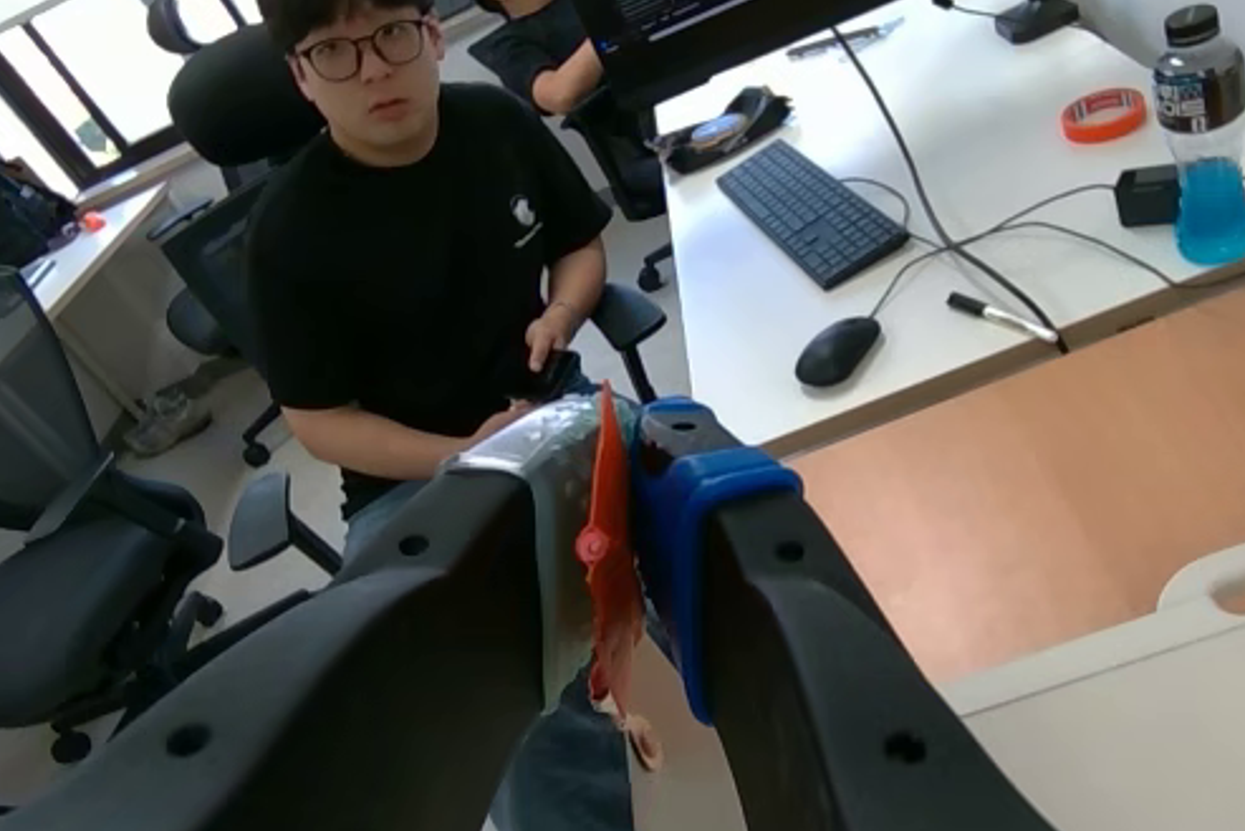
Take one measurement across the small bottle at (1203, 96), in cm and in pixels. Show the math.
Actual span ≈ 22.7 cm
Edge pixels: (1196, 6), (1216, 262)
Apparent span = sqrt((1216 - 1196)^2 + (262 - 6)^2) = 257 px
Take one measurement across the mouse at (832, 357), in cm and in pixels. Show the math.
Actual span ≈ 9.6 cm
Edge pixels: (806, 384), (871, 319)
Apparent span = sqrt((871 - 806)^2 + (384 - 319)^2) = 92 px
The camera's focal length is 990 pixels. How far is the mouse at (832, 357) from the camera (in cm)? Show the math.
Depth = focal length * actual span / apparent span = 990 * 9.6 / 92 = 103.3 cm
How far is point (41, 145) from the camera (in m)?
3.21
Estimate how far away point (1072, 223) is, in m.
1.01
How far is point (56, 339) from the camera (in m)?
1.76
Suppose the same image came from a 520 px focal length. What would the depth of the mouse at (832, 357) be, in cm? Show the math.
Depth = focal length * actual span / apparent span = 520 * 9.6 / 92 = 54.3 cm
